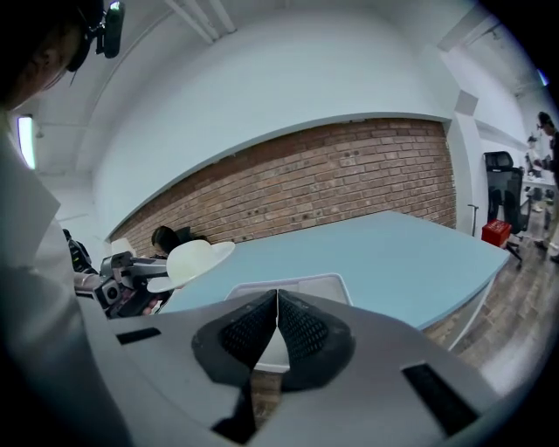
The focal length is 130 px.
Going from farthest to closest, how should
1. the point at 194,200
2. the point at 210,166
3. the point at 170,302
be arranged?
the point at 194,200, the point at 210,166, the point at 170,302

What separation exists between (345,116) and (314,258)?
0.88 m

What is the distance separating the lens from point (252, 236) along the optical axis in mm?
1036

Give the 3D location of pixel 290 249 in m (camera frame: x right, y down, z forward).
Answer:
(0.060, 0.123, 0.657)

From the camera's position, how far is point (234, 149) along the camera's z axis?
819mm

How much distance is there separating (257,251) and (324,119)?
0.91m

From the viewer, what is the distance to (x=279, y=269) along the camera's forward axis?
49.5cm

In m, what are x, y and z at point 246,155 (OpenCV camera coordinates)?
(-0.235, -0.511, 0.897)

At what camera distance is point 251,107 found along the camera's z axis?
69.5 cm

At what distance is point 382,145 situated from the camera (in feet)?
2.37

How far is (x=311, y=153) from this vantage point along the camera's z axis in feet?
2.72

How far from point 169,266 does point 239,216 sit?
88.0 centimetres

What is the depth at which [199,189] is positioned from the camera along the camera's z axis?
3.336 feet

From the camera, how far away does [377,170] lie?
0.77 meters

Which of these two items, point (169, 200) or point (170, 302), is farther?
point (169, 200)

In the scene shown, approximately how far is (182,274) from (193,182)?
1133 millimetres

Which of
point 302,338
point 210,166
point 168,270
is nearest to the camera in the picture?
point 302,338

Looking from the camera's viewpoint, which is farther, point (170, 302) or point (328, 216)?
point (328, 216)

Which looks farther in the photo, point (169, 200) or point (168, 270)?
point (169, 200)

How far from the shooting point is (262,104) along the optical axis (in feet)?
2.23

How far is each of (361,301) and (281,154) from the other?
92.3 centimetres

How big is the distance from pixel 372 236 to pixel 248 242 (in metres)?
0.83

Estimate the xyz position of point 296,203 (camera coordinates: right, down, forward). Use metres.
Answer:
(0.128, -0.149, 0.923)
